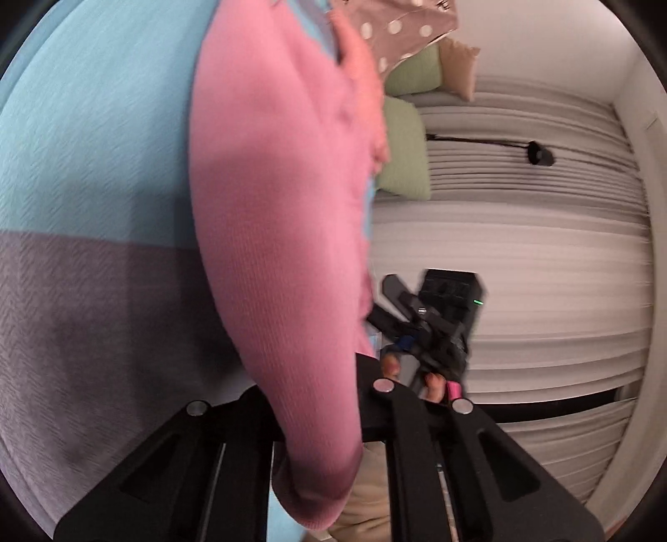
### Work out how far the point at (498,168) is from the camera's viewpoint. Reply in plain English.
The range from the camera to the point at (498,168) is 106.3 cm.

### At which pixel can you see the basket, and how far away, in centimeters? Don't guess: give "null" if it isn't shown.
null

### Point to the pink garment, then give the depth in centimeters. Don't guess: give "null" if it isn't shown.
(283,233), 7.2 cm

